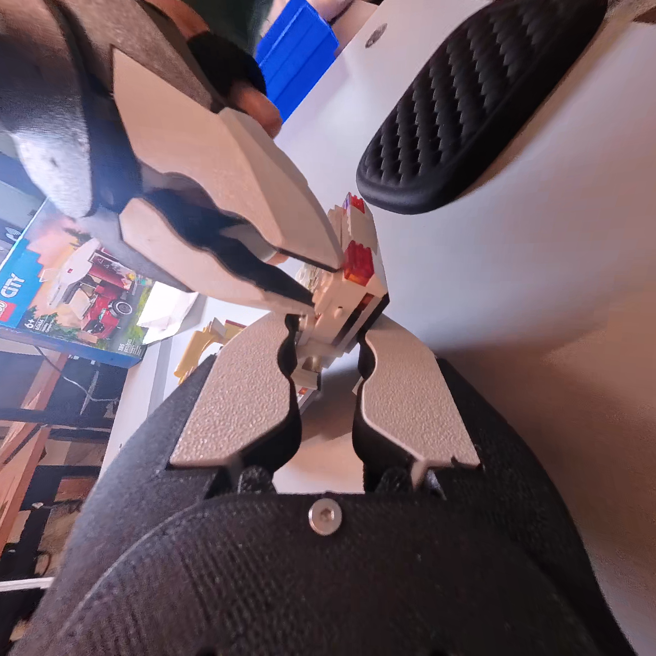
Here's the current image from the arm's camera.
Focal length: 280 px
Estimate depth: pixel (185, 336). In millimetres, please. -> 436 millimetres or so.
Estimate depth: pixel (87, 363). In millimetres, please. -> 1822 millimetres or so.
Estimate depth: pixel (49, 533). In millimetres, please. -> 1433 millimetres or so.
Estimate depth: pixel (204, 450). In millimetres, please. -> 65 millimetres or so.
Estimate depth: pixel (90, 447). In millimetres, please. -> 1819 millimetres or so.
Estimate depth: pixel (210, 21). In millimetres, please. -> 138 millimetres or so.
